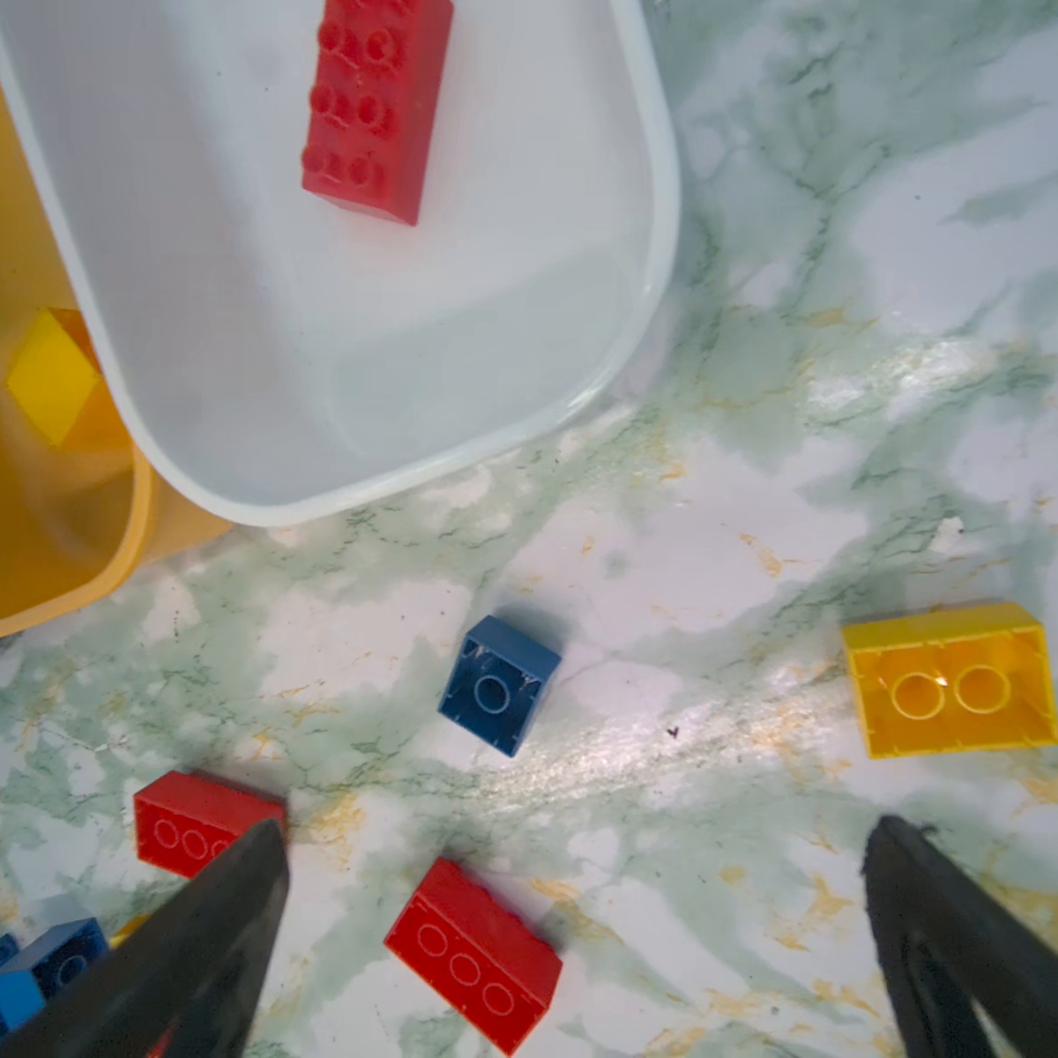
### Turn the photo upside down with a half-turn. Is the yellow brick at <952, 670> then to the right or left of the long red lego at <458, 938>?
left

### If the long red lego at <458, 938> got shoved away from the yellow brick at <952, 670>, would it move to the right from the camera's view?
no

